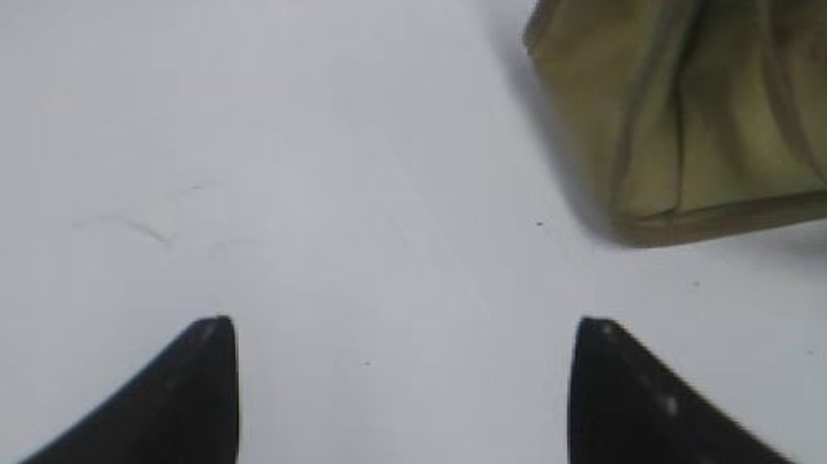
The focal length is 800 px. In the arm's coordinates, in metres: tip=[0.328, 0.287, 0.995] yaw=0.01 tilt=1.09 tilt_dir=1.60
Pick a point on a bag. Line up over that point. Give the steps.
Bag: pixel (729, 25)
Spot straight below the gripper: below the picture
Offset right in the picture ≈ 0.137 m
Offset up in the picture ≈ 0.218 m
Picture right, in the arm's axes = (cos(yaw), sin(yaw)) = (cos(0.01), sin(0.01)) = (1.000, 0.010)
Picture up, in the arm's axes = (-sin(yaw), cos(yaw)) = (-0.010, 1.000)
Move = offset right × picture right + offset up × picture up = 0.137 × (1.000, 0.010) + 0.218 × (-0.010, 1.000) = (0.135, 0.219) m
New position = tip + move = (0.328, 0.287) + (0.135, 0.219) = (0.463, 0.506) m
Distance to move = √(0.135² + 0.219²) = 0.257 m
Lined up already (within 0.02 m)? 0.257 ≥ 0.02, so no
